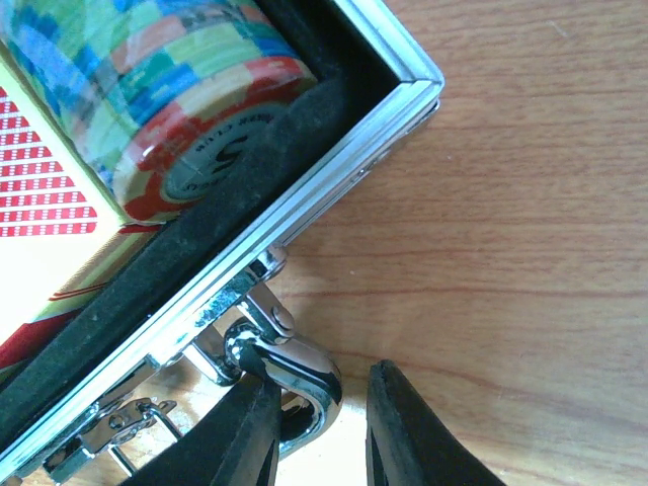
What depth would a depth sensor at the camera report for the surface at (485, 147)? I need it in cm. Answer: The surface at (485, 147) appears at a camera distance of 8.5 cm.
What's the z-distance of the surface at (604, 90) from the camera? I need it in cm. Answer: Looking through the camera, the surface at (604, 90) is about 7.8 cm away.
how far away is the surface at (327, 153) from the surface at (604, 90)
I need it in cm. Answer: The distance of the surface at (604, 90) from the surface at (327, 153) is about 6.1 cm.
